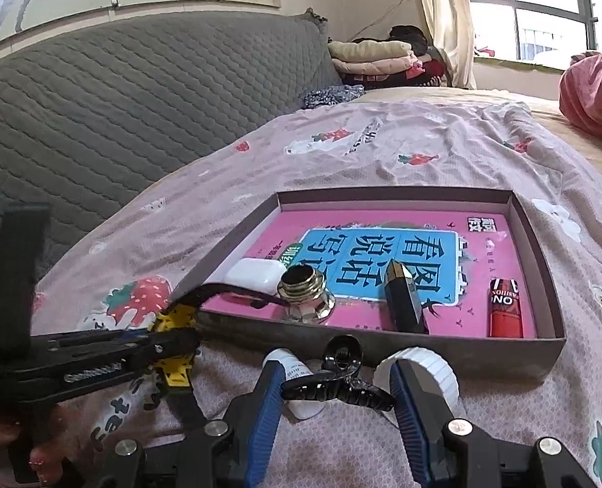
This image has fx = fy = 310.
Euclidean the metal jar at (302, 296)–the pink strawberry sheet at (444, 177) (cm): 32.8
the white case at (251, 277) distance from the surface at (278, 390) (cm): 17.5
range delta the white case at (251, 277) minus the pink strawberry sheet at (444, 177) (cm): -15.5
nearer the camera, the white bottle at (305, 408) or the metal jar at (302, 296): white bottle
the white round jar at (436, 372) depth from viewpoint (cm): 13.7
